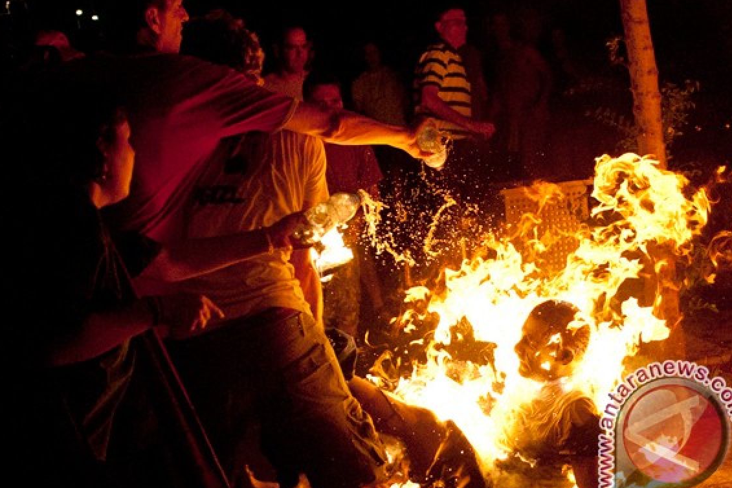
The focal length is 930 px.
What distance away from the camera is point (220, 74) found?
3.82 meters

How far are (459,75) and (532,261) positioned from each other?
2.82 m

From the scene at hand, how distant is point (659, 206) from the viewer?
577cm

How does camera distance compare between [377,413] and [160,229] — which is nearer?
[160,229]

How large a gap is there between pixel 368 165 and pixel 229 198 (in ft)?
13.2

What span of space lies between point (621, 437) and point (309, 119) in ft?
7.18

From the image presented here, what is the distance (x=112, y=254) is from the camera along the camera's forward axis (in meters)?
3.21

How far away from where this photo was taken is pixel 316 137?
4.09 meters

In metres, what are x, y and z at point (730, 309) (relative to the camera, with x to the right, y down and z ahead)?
(3.26, 0.59, 8.35)

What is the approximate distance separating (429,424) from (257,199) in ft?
5.03

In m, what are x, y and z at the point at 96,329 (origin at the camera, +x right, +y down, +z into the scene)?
(-0.89, 0.28, 3.07)

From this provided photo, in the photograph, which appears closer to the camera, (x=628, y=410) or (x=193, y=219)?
(x=193, y=219)

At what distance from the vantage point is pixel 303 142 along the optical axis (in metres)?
4.04

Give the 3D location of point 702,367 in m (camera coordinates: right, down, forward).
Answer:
(1.71, 0.63, 4.73)

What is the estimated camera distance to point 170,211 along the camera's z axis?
3843 mm

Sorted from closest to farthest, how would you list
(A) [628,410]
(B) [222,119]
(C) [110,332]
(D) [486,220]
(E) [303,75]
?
(C) [110,332], (B) [222,119], (A) [628,410], (E) [303,75], (D) [486,220]

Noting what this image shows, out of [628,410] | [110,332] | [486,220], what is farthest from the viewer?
[486,220]

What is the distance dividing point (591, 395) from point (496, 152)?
216 inches

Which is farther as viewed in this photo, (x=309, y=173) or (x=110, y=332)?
(x=309, y=173)

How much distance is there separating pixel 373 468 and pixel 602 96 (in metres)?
9.33

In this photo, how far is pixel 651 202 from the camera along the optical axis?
6.31 m

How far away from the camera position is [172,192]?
12.6ft

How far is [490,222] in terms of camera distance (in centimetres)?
922
